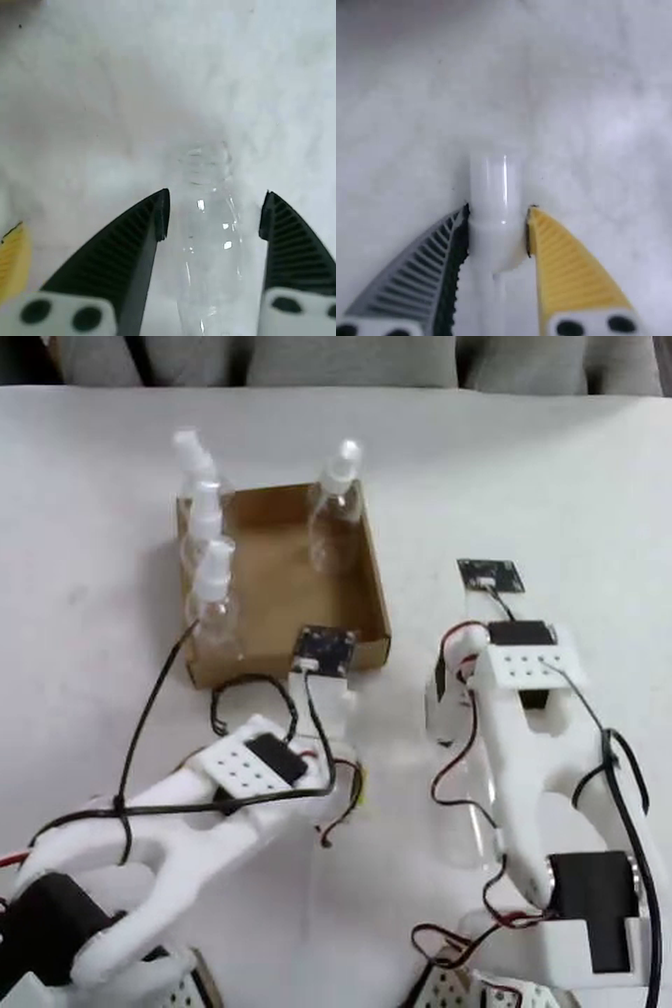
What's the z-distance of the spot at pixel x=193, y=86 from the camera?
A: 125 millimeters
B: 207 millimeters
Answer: A
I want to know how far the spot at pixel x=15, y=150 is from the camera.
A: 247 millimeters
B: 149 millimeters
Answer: B
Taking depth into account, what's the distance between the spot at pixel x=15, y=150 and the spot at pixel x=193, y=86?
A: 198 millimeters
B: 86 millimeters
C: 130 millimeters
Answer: B
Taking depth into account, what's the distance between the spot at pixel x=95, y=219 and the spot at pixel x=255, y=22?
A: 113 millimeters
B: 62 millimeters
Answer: A
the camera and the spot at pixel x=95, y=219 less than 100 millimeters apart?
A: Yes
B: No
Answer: B
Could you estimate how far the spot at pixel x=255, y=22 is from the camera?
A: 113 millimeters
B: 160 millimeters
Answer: A
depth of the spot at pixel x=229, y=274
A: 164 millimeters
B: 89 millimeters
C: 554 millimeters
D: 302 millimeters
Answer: A
